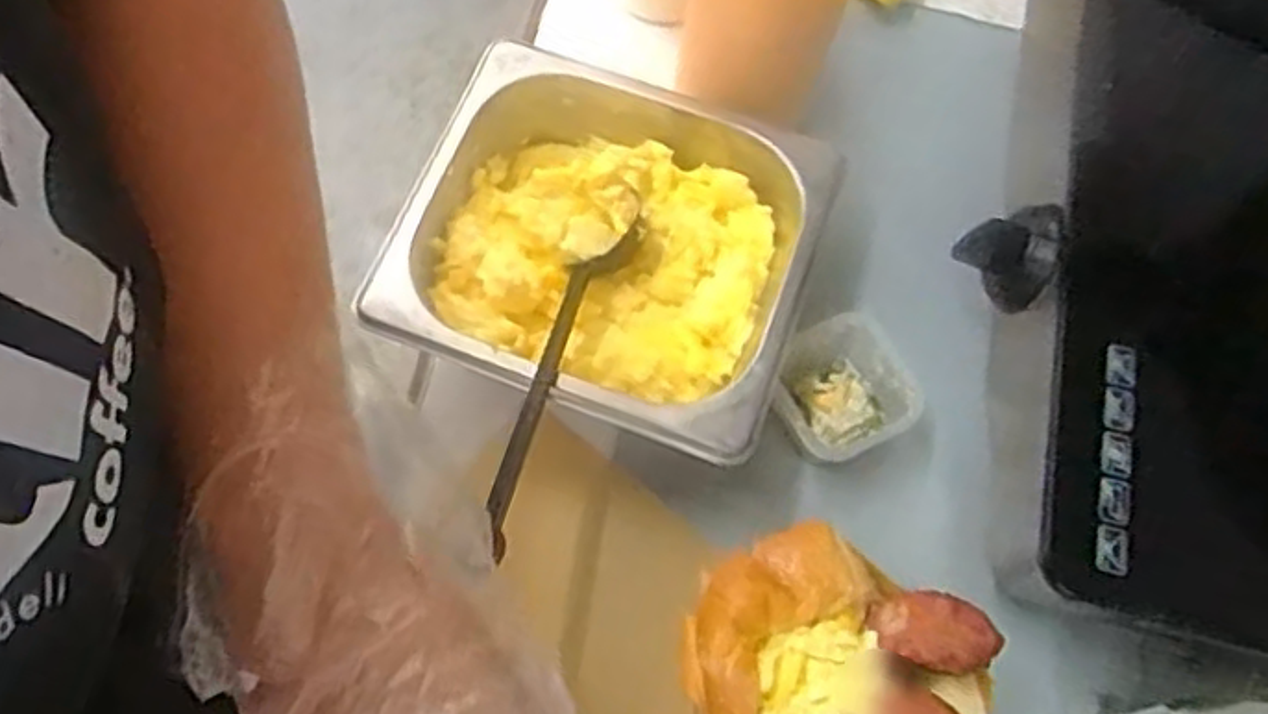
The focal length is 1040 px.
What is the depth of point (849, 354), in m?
0.454
